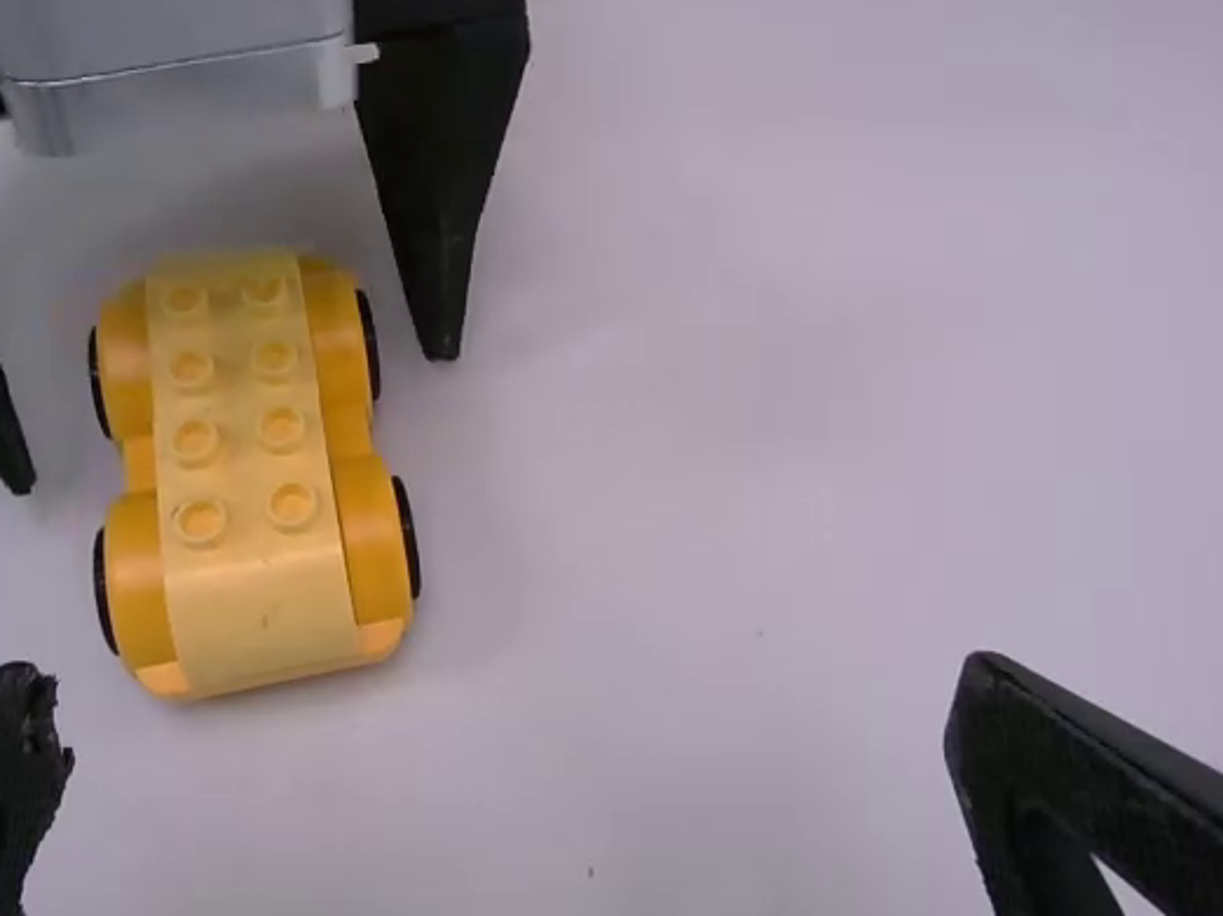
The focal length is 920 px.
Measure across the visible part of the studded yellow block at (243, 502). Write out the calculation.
True span ~ 8.7 cm
Edge pixels: (199, 259), (276, 680)
Span in the image = sqrt((276 - 199)**2 + (680 - 259)**2) = 428 px
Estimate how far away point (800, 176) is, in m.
0.279
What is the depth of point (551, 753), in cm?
19.0
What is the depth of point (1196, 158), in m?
0.307
